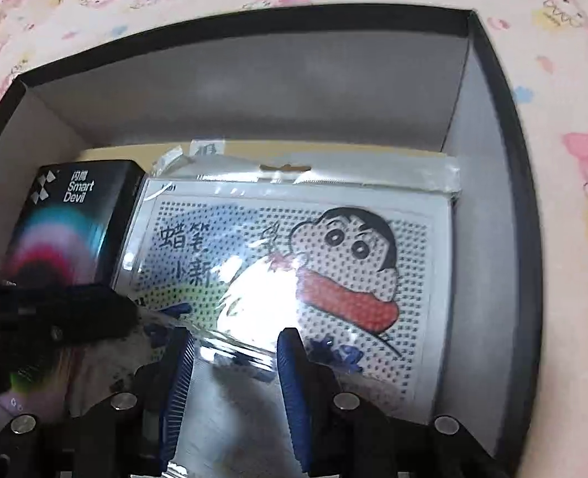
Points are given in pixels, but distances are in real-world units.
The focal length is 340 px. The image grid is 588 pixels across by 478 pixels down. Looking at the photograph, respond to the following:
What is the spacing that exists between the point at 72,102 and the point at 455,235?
270mm

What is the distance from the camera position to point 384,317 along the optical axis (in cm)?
15.3

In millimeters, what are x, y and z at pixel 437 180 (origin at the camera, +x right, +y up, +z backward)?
(79, 32, -172)

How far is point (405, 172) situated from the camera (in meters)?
0.177

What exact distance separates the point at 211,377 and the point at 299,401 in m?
0.087

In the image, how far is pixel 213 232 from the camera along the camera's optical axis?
18.3 cm

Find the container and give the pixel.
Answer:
[488, 180]

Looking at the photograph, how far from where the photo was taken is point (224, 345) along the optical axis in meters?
0.161

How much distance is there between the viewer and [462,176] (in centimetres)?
16.2

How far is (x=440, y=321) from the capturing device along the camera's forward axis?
149mm

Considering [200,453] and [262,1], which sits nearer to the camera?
[200,453]

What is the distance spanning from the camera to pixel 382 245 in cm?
16.4

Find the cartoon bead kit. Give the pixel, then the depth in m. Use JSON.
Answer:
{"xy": [295, 268], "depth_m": 0.168}

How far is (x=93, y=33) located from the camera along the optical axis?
332mm

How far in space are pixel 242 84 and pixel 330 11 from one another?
0.074 m

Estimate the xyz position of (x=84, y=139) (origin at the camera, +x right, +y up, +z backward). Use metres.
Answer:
(-0.179, 0.090, -0.248)

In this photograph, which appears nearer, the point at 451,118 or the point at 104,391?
the point at 104,391

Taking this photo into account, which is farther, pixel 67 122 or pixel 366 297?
pixel 67 122
